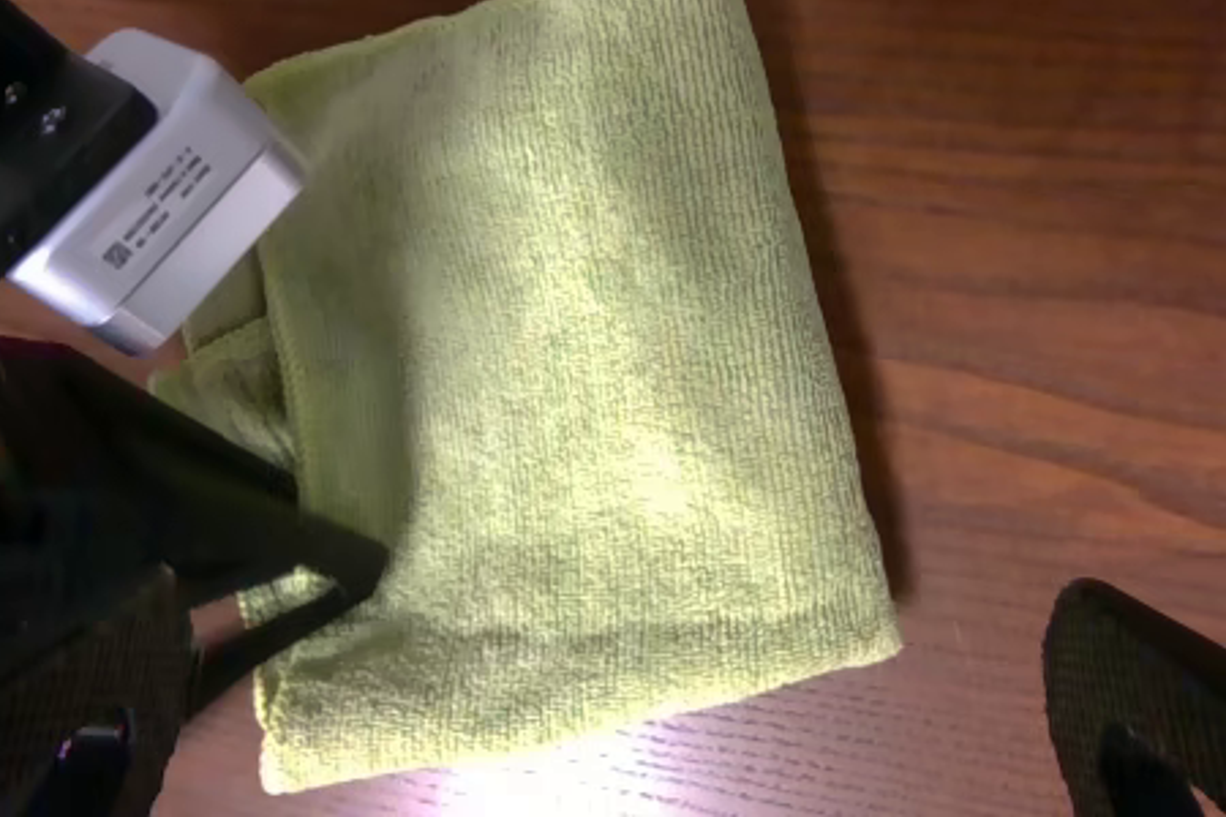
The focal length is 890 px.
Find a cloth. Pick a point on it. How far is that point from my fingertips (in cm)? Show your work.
Where the fingertips would meet: at (605, 647), depth ≈ 9.5 cm
Cloth: at (510, 341), depth ≈ 19.9 cm
Forward = object depth - fingertip depth = 19.9 - 9.5 = 10.4 cm
Right of the fingertips ≈ -2.2 cm
Down from the fingertips ≈ -3.1 cm
Straight-line distance = sqrt(forward^2 + right^2 + down^2) = sqrt(10.4^2 + (-2.2)^2 + (-3.1)^2) = 11.1 cm
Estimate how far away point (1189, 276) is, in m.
0.19
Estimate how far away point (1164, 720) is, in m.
0.07
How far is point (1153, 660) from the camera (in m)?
0.08
